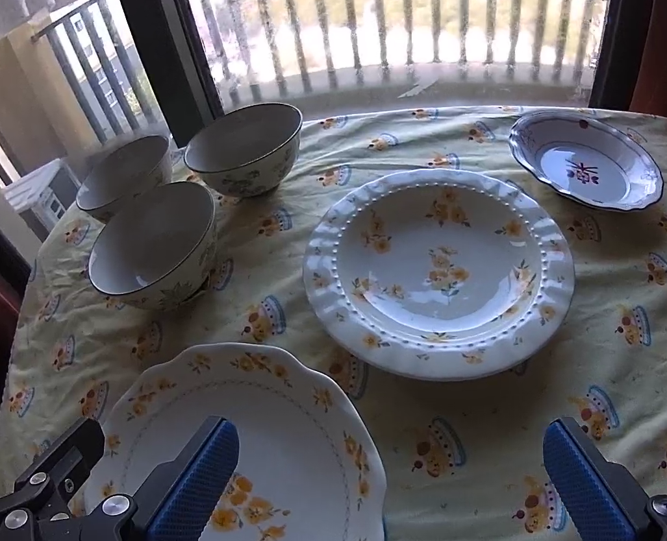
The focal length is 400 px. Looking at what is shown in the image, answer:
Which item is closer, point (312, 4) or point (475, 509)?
point (475, 509)

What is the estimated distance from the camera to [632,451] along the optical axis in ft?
0.63

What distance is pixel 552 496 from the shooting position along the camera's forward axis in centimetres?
19.4

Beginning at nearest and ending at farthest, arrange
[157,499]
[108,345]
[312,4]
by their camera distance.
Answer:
[157,499], [108,345], [312,4]

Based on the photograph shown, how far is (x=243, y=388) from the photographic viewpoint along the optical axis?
0.27m

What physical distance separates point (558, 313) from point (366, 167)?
10.19 inches

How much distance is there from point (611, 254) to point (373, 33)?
1.689ft

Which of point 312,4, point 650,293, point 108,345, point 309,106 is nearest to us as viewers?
point 650,293

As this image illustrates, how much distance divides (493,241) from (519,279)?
0.05 m

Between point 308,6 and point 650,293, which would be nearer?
point 650,293

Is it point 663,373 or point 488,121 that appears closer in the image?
point 663,373

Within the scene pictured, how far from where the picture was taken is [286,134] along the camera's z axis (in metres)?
0.40

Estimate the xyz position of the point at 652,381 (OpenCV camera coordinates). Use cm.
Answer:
(23.8, 7.9, 22.2)

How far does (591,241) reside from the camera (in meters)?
0.31

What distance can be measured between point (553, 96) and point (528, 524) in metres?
0.72

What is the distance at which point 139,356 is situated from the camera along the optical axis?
1.040ft

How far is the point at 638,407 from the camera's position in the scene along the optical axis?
0.21 metres

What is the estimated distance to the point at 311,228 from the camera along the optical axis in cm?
37.2

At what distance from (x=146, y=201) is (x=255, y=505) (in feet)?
0.92

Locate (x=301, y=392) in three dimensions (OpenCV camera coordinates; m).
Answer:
(-0.022, 0.077, 0.248)

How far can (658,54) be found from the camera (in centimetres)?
38.6

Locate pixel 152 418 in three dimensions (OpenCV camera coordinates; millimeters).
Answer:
(-137, 104, 260)

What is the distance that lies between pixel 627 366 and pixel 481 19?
58.8cm
